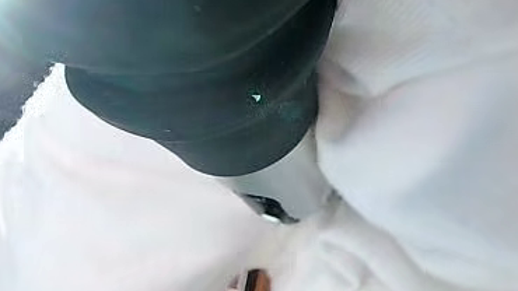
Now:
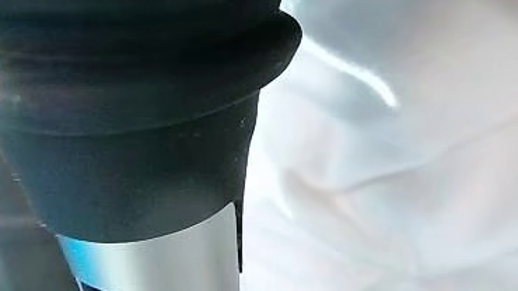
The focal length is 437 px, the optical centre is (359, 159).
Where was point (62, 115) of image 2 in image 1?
on the gripper
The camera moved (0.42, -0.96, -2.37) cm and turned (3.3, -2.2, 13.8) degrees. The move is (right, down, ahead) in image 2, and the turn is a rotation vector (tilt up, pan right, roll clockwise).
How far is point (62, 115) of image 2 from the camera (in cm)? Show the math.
Match in image 1: it moves with the camera, so can't triangulate
Depth by eye: about 5.4 cm
